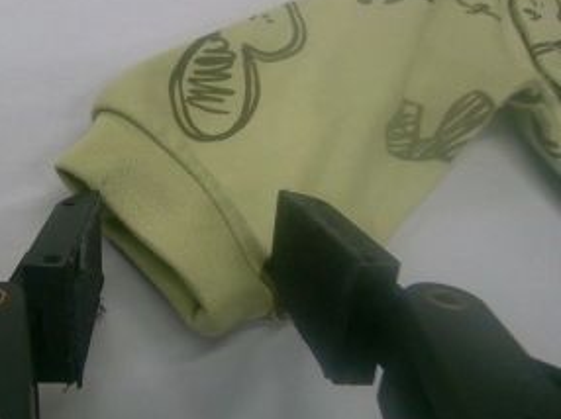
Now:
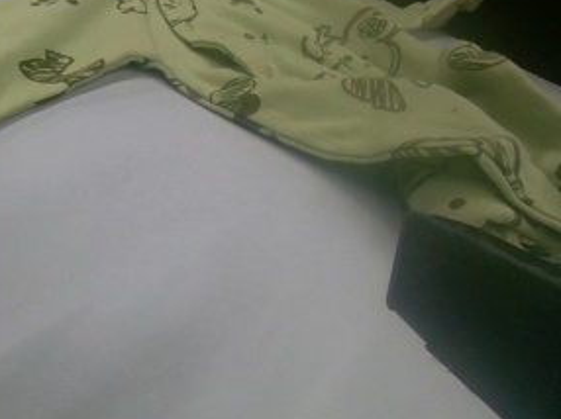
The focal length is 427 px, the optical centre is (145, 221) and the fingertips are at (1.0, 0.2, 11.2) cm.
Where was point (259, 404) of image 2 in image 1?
out of view
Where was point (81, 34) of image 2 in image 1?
[423, 54]
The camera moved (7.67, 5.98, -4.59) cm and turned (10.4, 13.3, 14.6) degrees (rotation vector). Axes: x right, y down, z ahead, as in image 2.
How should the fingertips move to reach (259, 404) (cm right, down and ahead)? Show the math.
In image 1: out of view, so can't triangulate
Depth by eye ~ 12.4 cm
Right of the camera = (x - centre x) * depth / focal length = (259 - 145) * 12.4 / 427 = 3.3 cm
Down from the camera = (y - centre y) * depth / focal length = (404 - 221) * 12.4 / 427 = 5.3 cm
From the fingertips = (right, down, depth) - fingertips = (3.3, 5.3, 12.4) - (1.0, 0.2, 11.2) = (2.3, 5.1, 1.2) cm
Between the fingers? no
